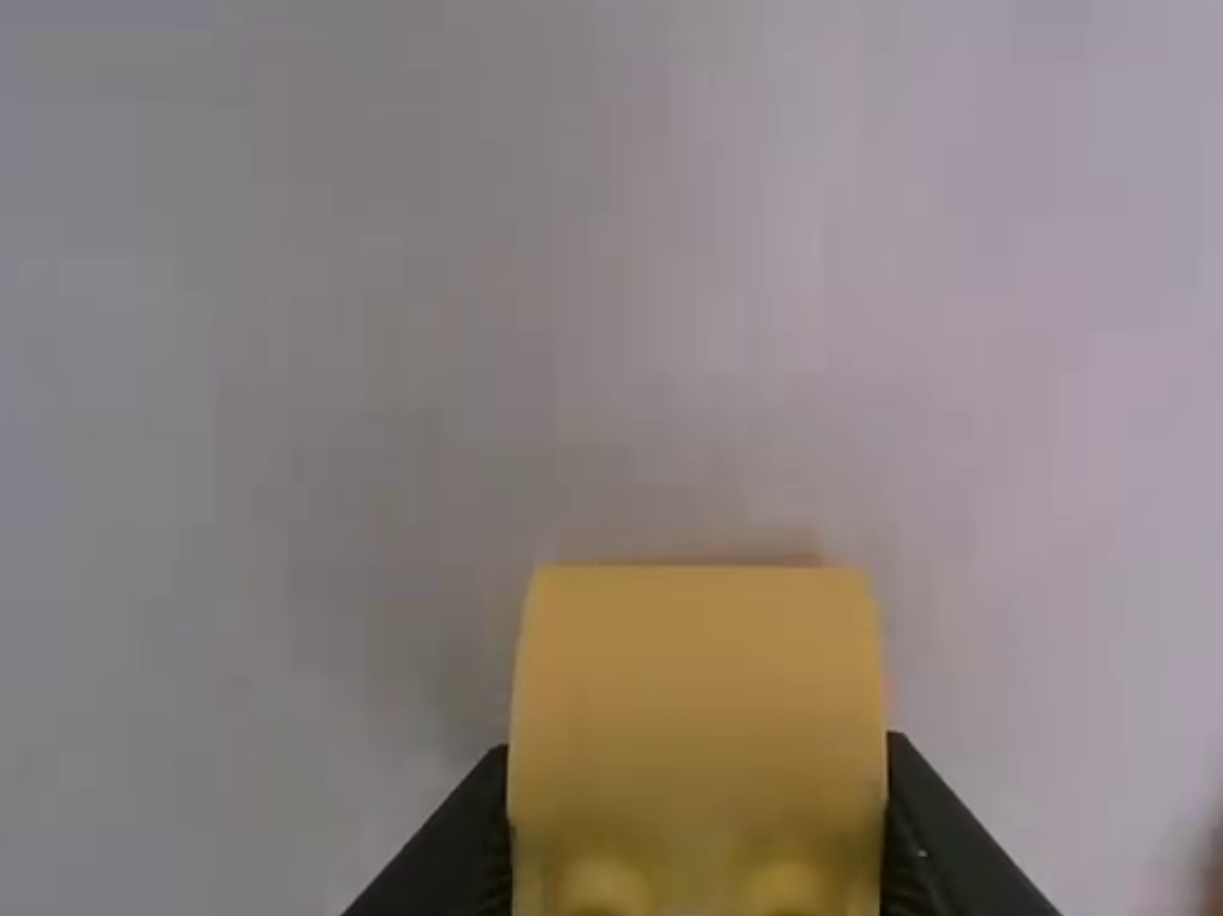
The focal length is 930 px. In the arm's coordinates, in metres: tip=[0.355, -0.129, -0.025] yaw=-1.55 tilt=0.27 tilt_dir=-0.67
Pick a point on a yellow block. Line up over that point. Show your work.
Yellow block: pixel (694, 688)
Where the gripper would land: (695, 792)
Offset right in the picture ≈ -0.003 m
Offset up in the picture ≈ 0.018 m
Picture right, in the arm's axes = (cos(yaw), sin(yaw)) = (cos(-1.55), sin(-1.55)) = (0.021, -1.000)
Picture up, in the arm's axes = (-sin(yaw), cos(yaw)) = (1.000, 0.021)
Move = offset right × picture right + offset up × picture up = -0.003 × (0.021, -1.000) + 0.018 × (1.000, 0.021) = (0.018, 0.003) m
Target = tip + move = (0.355, -0.129) + (0.018, 0.003) = (0.373, -0.126) m
Distance to move = √(0.018² + 0.003²) = 0.018 m
Lined up before the move (within 0.02 m)? 0.018 < 0.02, so yes
